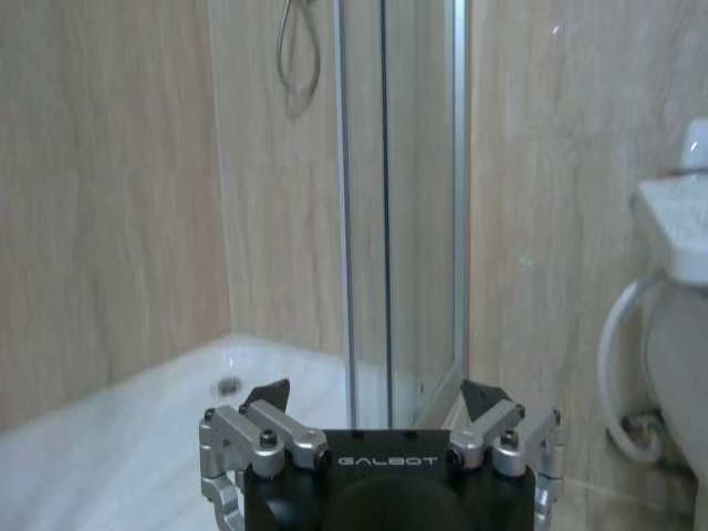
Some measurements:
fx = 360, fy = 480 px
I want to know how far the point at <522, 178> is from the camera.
Around 31.0 in.
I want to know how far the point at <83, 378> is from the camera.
Around 35.3 in.
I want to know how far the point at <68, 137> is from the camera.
Around 34.0 in.
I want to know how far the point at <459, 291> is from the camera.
Around 34.3 in.
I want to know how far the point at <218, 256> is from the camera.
Around 48.1 in.
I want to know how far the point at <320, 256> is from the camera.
Around 41.6 in.
